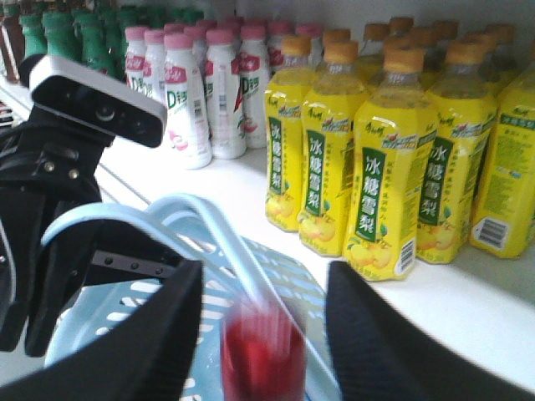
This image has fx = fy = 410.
Compute the lateral displacement of the pale blue slotted plastic basket from the center of the fingertips. No need to be exact. Tell me briefly. Probably 2 in left.
Left/right offset of the yellow label at pixel (328,113) with respect to the end effector? No need to be exact. Tell me briefly. 2 in right, roughly.
Determine if the end effector, advanced 20 in along its pointing direction, would still be short of the yellow label at pixel (328,113). Reply YES or NO. NO
How far is the pale blue slotted plastic basket in front of your fingers, counting only the direction they point? No need to be exact. Answer in a sentence. I'd say 4 in.
